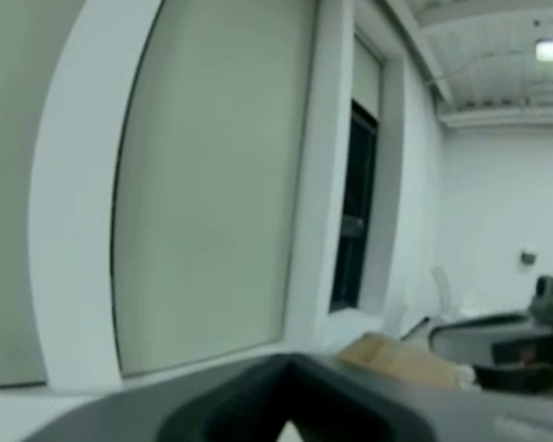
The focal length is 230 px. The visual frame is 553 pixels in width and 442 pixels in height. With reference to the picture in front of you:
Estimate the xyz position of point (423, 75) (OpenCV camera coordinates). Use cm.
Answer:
(148.3, -152.7, 195.1)

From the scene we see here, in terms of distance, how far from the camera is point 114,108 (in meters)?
0.504

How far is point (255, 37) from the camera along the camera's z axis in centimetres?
91.1

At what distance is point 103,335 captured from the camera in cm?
50.1

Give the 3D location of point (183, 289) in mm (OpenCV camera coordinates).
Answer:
(-344, 248, 800)

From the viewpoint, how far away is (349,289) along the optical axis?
1768mm

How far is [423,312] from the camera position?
2.447m

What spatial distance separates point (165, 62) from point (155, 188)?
448 mm

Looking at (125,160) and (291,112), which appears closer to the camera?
(125,160)

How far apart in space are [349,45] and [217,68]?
0.740 metres

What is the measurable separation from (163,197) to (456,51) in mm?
2699

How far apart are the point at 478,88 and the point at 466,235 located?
174.7cm

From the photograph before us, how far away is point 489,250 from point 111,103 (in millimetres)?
3285

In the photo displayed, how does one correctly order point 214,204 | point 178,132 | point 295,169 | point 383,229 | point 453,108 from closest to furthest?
point 178,132 < point 214,204 < point 295,169 < point 383,229 < point 453,108

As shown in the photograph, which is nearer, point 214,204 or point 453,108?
point 214,204

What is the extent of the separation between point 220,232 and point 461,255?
2803 mm

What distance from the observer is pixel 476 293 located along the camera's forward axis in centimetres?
208.0

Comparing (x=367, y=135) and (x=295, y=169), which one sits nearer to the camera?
(x=295, y=169)

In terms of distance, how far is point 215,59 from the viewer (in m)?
0.810

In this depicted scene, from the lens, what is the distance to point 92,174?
19.19 inches

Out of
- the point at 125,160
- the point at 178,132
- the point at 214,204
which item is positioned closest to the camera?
the point at 125,160

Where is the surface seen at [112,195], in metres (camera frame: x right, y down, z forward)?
(-0.503, -0.085, 0.637)

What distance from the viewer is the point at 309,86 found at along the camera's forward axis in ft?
3.730
